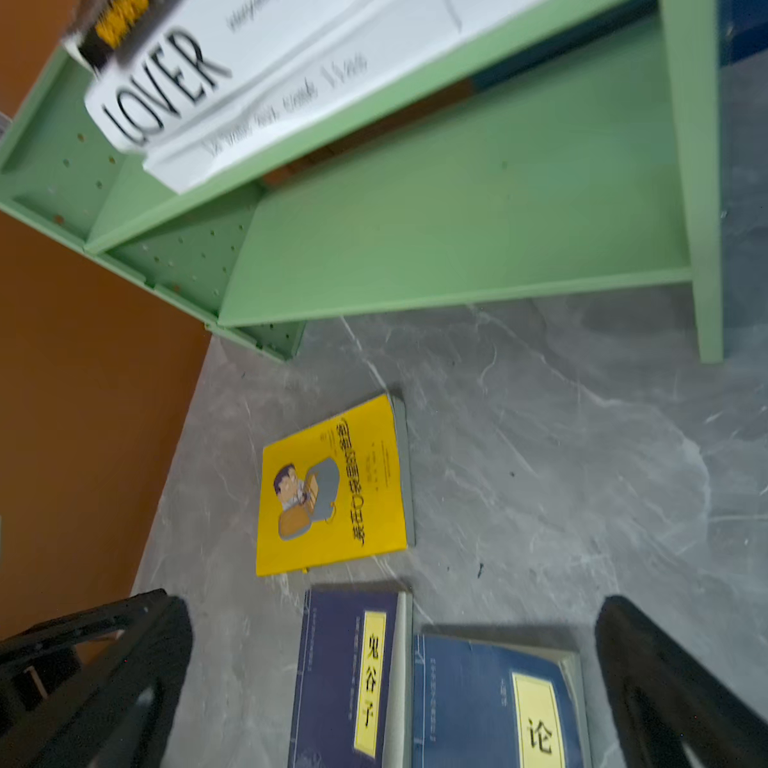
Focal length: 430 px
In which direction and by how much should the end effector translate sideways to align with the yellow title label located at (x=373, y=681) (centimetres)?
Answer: 1.1 centimetres to the left.
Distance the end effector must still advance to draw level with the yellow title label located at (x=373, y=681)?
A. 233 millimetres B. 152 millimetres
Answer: B
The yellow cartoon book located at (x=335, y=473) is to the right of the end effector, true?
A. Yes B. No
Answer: B
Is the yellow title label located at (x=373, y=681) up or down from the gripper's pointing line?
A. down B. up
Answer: A
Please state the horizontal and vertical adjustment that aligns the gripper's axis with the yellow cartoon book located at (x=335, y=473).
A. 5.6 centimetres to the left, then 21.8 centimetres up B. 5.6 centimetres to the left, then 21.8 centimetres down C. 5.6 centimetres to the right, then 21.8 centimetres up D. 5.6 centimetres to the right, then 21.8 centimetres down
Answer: B
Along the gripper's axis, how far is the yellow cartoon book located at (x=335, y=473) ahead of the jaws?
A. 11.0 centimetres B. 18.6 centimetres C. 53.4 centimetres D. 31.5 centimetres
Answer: D
